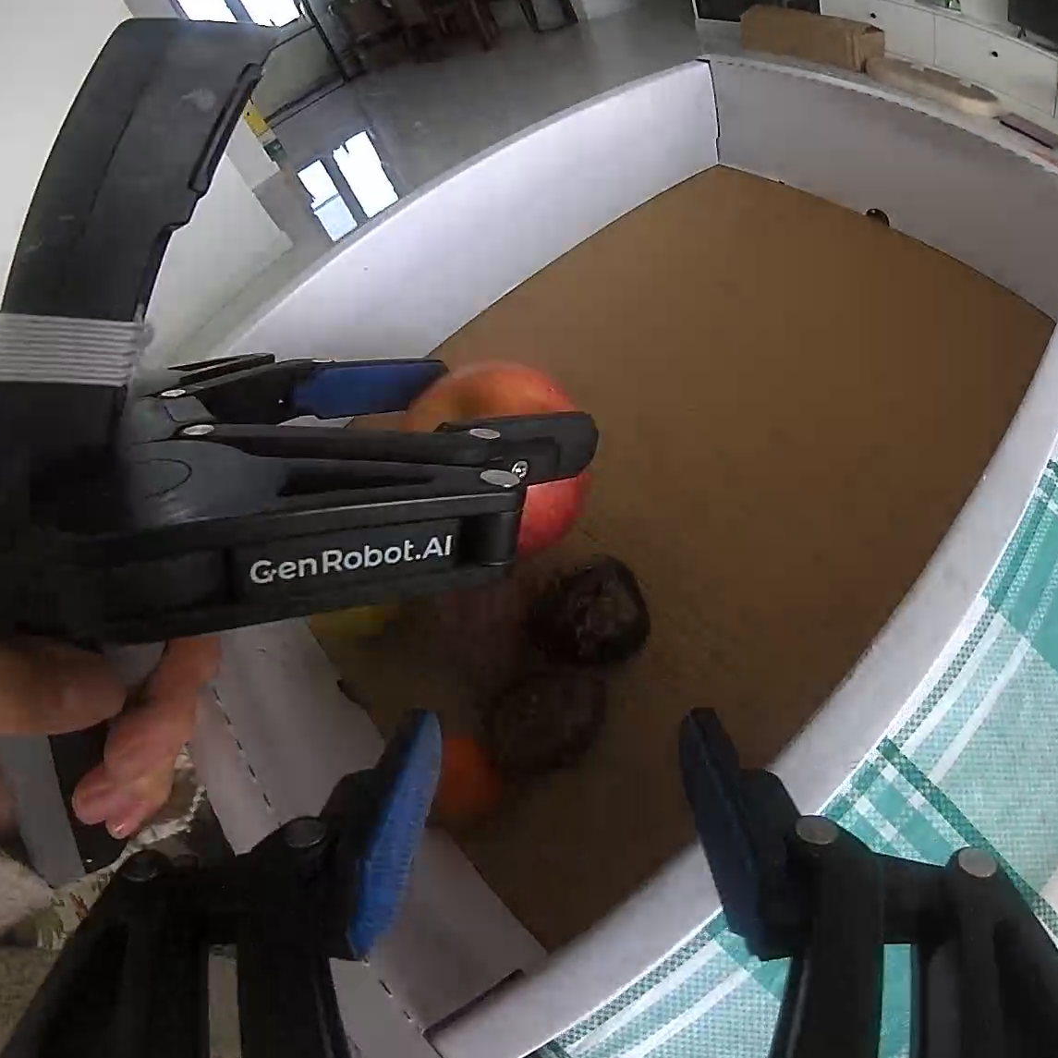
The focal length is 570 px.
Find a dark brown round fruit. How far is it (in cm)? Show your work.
Position in the image: (544, 718)
Endpoints: (485, 732), (606, 712)
Size in the image = √((606 - 485)² + (732 - 712)²) = 123 px
Real size ≈ 4.5 cm
Depth = focal length × real size / size in the image = 570 × 4.5 / 123 = 20.9 cm
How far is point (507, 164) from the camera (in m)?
0.262
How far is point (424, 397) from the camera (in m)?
0.185
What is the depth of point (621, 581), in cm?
21.0
